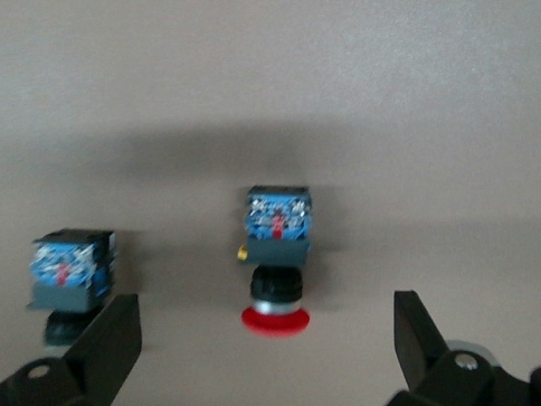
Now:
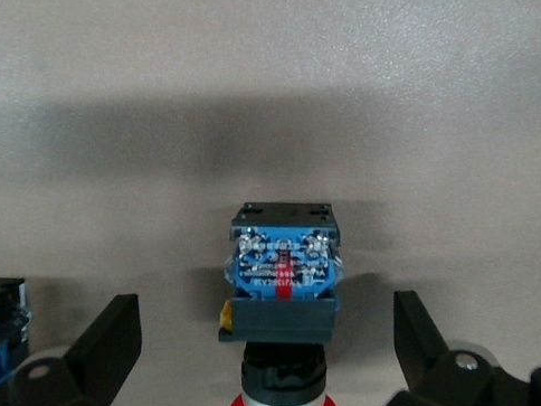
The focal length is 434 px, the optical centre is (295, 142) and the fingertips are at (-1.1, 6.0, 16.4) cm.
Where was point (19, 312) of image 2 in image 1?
[109, 252]
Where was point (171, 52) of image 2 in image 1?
[212, 90]
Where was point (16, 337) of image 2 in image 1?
[107, 268]
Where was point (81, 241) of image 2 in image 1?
[150, 207]
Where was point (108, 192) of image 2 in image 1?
[168, 179]
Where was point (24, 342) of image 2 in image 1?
[110, 273]
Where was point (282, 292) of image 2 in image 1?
[276, 235]
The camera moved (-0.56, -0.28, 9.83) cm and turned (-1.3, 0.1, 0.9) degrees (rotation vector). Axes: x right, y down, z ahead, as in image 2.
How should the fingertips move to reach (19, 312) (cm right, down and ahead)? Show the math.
Match in image 1: (109, 252)
Lens distortion: small
With the camera's turn undone = (109, 252) rotated by (1.3, -0.1, -0.9) degrees = (111, 245)
Parallax in x = 111 - 19 = 92 px
Pixels from centre = 111 - 295 = -184 px
Depth = (focal length * move right - pixels from centre * move ahead) / parallax = (434 * (-0.56) - (-184) * 9.83) / 92 = (-243.04 - (-1808.72)) / 92 = 1565.68 / 92 = 17.0 cm
Right of the camera: about -10.9 cm
Down from the camera: about 6.8 cm
From the fingertips = (right, down, depth) - fingertips = (-10.9, 6.8, 17.0) - (-1.1, 6.0, 16.4) = (-9.8, 0.8, 0.6) cm
Between the fingers? no
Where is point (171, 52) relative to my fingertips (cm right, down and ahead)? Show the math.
Match in image 1: (212, 90)
Lens distortion: small
With the camera's turn undone = (212, 90) rotated by (1.3, -0.1, -0.9) degrees = (210, 81)
Parallax in x = 210 - 171 = 39 px
Pixels from centre = 210 - 295 = -85 px
Depth = (focal length * move right - pixels from centre * move ahead) / parallax = (434 * (-0.56) - (-85) * 9.83) / 39 = (-243.04 - (-835.55)) / 39 = 592.51 / 39 = 15.2 cm
Right of the camera = (x - centre x) * depth / focal length = (171 - 295) * 15.2 / 434 = -4.3 cm
Down from the camera = (y - centre y) * depth / focal length = (52 - 142) * 15.2 / 434 = -3.2 cm
From the fingertips = (right, down, depth) - fingertips = (-4.3, -3.2, 15.2) - (-1.1, 6.0, 16.4) = (-3.2, -9.2, -1.2) cm
Between the fingers? no
